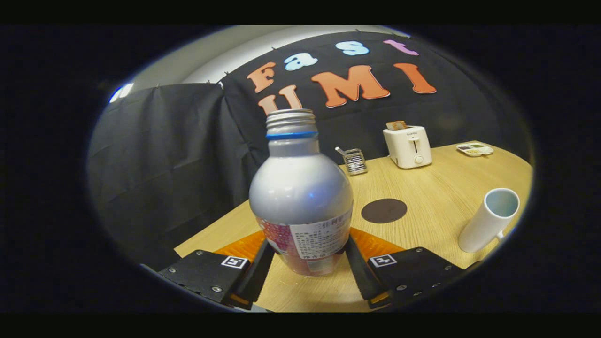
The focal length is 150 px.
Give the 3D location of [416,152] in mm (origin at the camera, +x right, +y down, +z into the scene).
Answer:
(352, -82, 384)

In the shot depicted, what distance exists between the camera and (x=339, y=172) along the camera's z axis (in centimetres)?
9.2

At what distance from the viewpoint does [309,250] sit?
0.298ft

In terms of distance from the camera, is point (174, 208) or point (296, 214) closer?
point (296, 214)

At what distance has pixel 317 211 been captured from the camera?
0.078 metres

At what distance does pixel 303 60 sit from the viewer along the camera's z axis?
638 millimetres

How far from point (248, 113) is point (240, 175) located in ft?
1.613

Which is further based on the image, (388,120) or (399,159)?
(388,120)

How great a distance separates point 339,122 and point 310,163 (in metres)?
0.755

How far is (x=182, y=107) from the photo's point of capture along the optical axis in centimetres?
69.3

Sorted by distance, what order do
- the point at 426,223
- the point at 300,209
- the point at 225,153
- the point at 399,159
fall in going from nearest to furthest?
the point at 300,209
the point at 426,223
the point at 399,159
the point at 225,153

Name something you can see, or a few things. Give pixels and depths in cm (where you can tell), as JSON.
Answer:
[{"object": "white cup", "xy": [489, 219]}, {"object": "flat tray", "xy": [474, 149]}, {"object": "small metal rack", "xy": [354, 161], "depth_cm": 57.5}, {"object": "wooden table", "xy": [436, 197]}, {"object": "white toaster", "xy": [407, 146], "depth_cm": 39.5}, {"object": "dark round coaster", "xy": [384, 210]}]

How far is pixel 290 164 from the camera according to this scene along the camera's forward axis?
0.084 m

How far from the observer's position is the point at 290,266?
114mm

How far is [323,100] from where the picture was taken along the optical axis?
0.724m

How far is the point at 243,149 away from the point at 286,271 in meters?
0.984

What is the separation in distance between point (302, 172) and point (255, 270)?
7.4 centimetres

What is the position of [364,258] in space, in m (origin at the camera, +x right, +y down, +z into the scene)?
(0.039, 0.061, 0.080)
